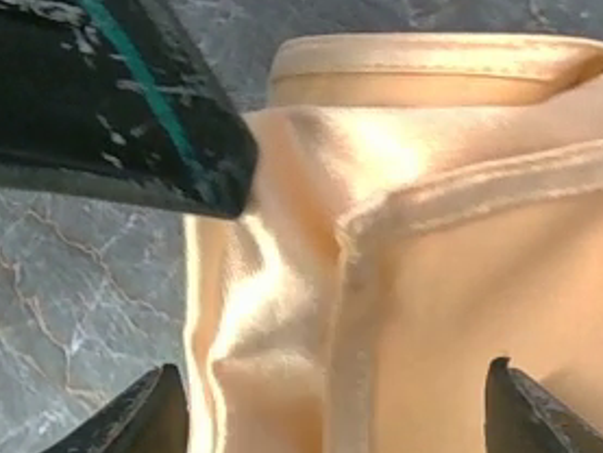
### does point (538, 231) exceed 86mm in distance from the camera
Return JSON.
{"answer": true}

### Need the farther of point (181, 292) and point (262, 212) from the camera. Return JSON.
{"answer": "point (181, 292)"}

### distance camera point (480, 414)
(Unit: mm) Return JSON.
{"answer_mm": 162}

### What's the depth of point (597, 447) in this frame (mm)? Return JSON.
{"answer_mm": 105}

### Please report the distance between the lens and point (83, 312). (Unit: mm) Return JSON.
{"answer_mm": 216}

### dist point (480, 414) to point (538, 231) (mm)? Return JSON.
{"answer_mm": 34}

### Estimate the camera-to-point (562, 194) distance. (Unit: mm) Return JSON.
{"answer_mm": 161}

